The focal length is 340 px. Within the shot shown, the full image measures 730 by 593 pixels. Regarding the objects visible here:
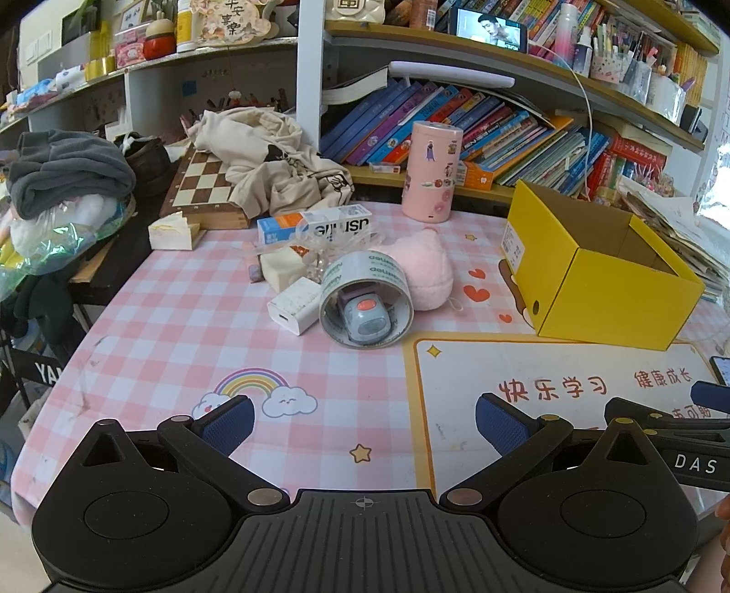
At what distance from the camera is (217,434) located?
10.2 centimetres

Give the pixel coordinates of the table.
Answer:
(182,329)

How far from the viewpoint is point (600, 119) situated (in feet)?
1.968

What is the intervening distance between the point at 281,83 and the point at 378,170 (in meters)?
0.381

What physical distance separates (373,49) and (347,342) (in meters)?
0.714

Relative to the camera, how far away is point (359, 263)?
0.944 feet

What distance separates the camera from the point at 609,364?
0.328 m

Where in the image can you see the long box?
(315,225)

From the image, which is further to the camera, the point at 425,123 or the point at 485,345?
the point at 425,123

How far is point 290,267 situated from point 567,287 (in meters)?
0.299

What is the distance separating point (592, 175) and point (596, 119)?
179 mm

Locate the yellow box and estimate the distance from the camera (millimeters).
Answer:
[607, 283], 296 millimeters

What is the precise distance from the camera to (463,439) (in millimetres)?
255

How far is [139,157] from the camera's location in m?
0.425

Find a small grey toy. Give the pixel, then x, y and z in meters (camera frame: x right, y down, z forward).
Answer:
(362,314), at (-0.003, 0.000, 0.296)

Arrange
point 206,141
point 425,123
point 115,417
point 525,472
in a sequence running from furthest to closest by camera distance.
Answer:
1. point 425,123
2. point 206,141
3. point 115,417
4. point 525,472

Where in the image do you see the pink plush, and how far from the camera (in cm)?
(426, 269), 32.7 cm

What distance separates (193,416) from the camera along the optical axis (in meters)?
0.250

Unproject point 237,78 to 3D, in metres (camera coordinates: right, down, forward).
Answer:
(-0.329, -0.606, 0.675)

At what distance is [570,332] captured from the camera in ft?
1.132

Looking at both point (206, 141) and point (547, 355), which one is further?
point (206, 141)

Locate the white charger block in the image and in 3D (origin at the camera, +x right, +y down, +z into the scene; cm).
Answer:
[295, 304], at (-6.8, -1.0, 32.5)

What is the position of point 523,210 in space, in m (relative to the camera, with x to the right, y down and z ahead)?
(0.217, -0.145, 0.420)
